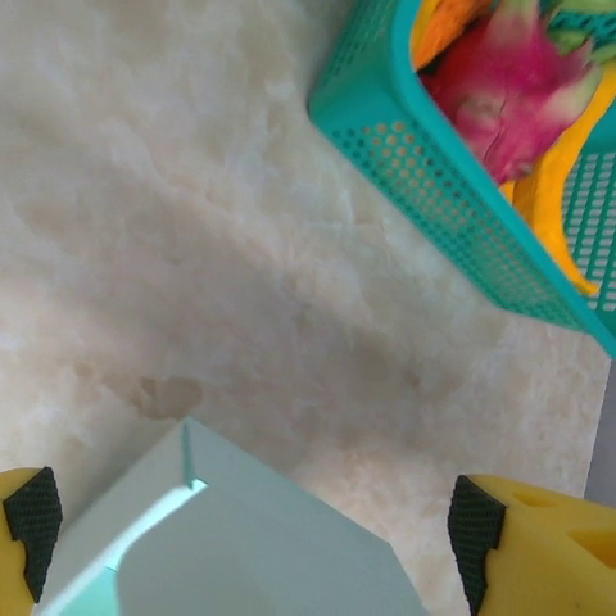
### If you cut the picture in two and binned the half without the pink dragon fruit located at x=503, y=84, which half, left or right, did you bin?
Left

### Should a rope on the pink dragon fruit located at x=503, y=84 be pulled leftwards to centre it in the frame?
Yes

